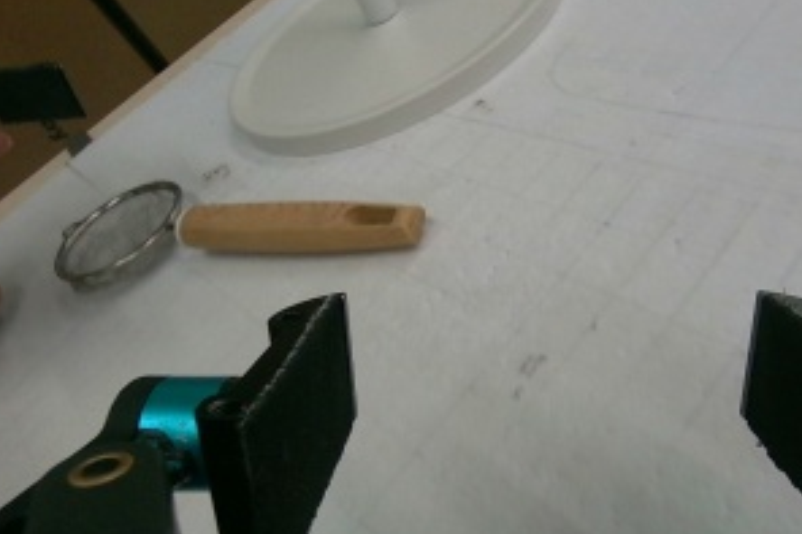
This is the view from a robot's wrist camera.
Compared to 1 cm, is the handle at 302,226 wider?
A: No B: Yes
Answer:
B
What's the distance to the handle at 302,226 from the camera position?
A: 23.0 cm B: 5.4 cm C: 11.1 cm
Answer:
A
